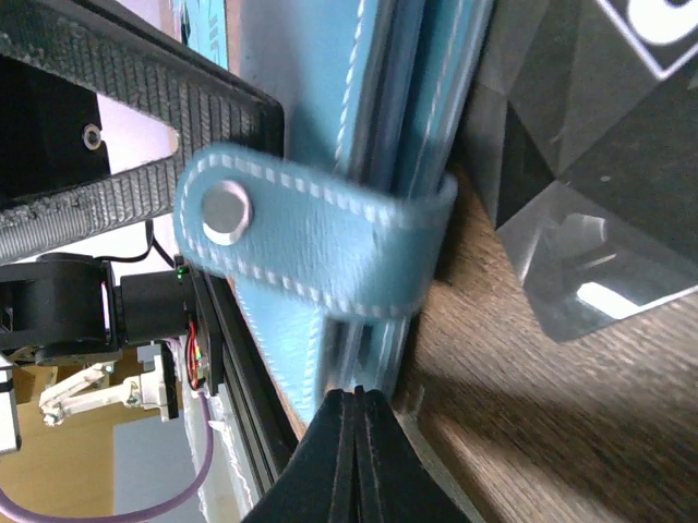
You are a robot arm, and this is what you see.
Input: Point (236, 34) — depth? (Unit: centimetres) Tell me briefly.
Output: Point (236, 34) sits 19.3 centimetres from the camera.
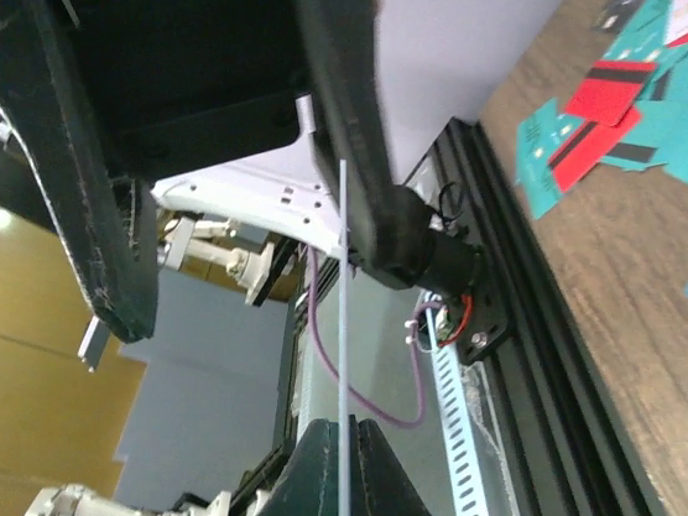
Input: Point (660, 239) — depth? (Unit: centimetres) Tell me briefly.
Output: Point (660, 239) sits 33.3 centimetres from the camera.
